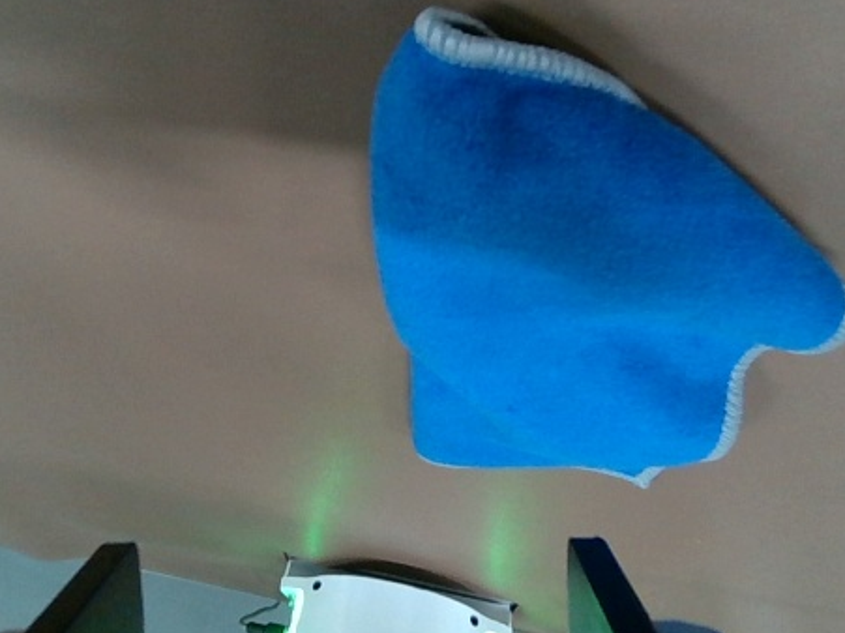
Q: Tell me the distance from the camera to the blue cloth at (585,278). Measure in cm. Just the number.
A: 17.9
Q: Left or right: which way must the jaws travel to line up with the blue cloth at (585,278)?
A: right
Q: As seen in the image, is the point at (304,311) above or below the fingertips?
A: above
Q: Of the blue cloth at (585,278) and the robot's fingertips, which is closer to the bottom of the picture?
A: the robot's fingertips
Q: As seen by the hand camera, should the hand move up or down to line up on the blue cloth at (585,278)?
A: up
